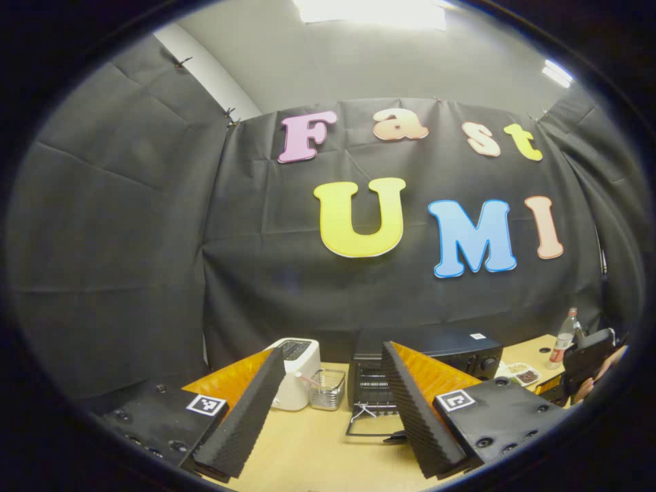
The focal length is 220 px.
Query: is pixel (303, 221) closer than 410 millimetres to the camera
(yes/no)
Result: no
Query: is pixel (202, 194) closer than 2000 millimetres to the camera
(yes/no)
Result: yes
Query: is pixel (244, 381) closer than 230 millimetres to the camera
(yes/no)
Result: yes
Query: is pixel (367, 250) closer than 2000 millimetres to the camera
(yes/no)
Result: yes
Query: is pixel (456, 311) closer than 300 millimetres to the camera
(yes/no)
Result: no
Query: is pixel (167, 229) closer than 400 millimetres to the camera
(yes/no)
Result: no
